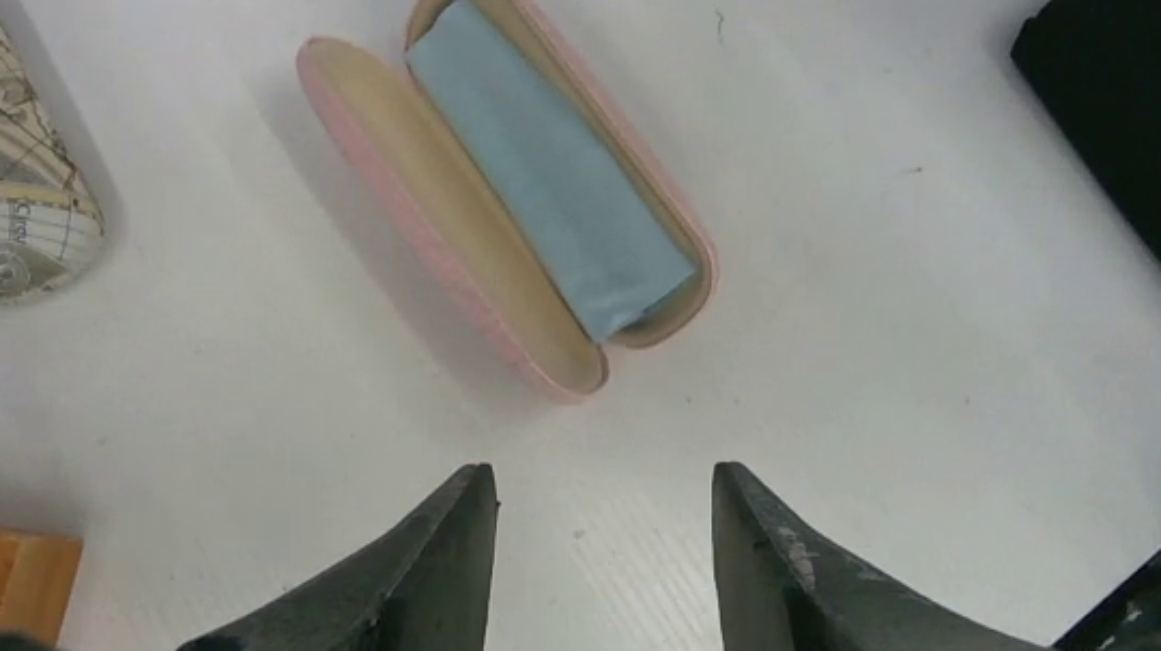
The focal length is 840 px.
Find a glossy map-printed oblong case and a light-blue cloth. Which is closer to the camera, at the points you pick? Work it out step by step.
Glossy map-printed oblong case: pixel (5, 211), depth: about 26.4 cm
Light-blue cloth: pixel (615, 265), depth: about 32.0 cm
Comparison: 26.4 < 32.0
Answer: glossy map-printed oblong case
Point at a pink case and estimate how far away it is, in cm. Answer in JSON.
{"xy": [381, 121], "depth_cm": 29.4}
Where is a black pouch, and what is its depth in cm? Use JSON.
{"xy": [1155, 61], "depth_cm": 40.5}
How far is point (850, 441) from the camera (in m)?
0.352
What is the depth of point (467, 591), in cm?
11.6
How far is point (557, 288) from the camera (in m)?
0.327
